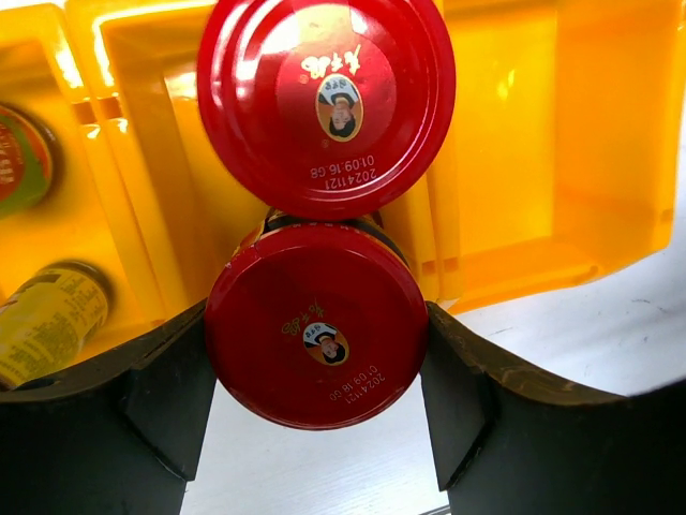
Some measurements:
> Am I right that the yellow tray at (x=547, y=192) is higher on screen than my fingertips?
Yes.
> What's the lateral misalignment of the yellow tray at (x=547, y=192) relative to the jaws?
To be in line with the yellow tray at (x=547, y=192), the fingertips should slide 141 mm to the right.
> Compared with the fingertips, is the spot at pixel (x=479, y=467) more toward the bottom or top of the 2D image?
The spot at pixel (x=479, y=467) is closer to the bottom edge than the fingertips.
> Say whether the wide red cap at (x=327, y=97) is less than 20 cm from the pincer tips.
yes
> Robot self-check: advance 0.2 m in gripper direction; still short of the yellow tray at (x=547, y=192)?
no
